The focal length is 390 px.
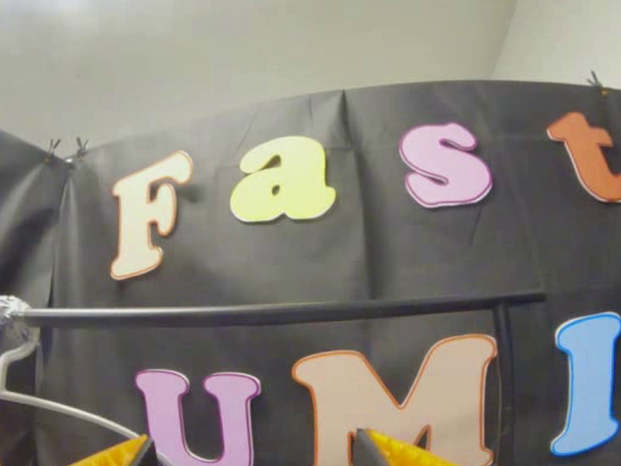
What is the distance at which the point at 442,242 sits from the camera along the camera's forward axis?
70.2 cm

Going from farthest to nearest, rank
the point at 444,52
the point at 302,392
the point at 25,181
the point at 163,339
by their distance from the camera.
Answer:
the point at 444,52 > the point at 25,181 > the point at 163,339 > the point at 302,392

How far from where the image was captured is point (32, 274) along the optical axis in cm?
81.9

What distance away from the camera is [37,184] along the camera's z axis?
940mm

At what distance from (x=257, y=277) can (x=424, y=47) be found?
3.351ft

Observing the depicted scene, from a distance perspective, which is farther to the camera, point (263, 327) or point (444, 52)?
point (444, 52)

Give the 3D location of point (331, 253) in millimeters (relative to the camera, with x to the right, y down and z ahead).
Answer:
(41, 43, 721)

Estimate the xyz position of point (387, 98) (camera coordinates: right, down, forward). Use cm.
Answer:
(21.3, -41.0, 93.8)

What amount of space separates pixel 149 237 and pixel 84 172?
1.581 feet

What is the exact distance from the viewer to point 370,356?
60.4cm

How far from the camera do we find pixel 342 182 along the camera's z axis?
0.804 meters

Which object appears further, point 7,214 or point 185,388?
point 7,214

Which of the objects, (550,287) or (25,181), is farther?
(25,181)

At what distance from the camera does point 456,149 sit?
31.90 inches

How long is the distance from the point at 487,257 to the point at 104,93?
1.404 m

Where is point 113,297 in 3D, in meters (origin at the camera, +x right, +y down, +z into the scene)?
(-0.478, 0.171, 0.813)

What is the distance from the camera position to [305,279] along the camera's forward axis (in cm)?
70.7

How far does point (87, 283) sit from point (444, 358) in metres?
0.866

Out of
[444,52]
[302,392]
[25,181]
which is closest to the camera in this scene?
[302,392]

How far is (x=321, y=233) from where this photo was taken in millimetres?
752

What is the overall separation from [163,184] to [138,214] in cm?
10.9

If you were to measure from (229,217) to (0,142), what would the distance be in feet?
2.556

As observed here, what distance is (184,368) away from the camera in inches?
27.06
